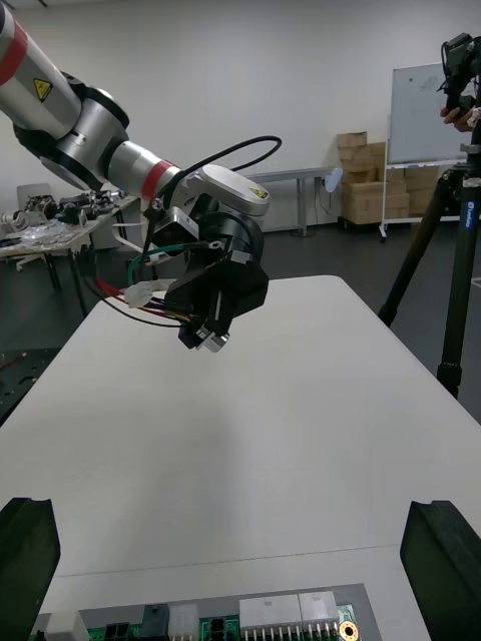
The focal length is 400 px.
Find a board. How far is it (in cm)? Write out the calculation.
Position in the image: (416, 127)
Endpoints: (421, 66), (430, 160)
Span in pixels = √((430 − 421)² + (160 − 66)²) = 94 px
Actual span ≈ 90.8 cm
Depth = focal length × actual span / span in pixels = 400 × 90.8 / 94 = 386.4 cm
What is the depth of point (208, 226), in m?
0.457
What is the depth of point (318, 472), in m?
0.484
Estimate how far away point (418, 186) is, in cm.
471.8
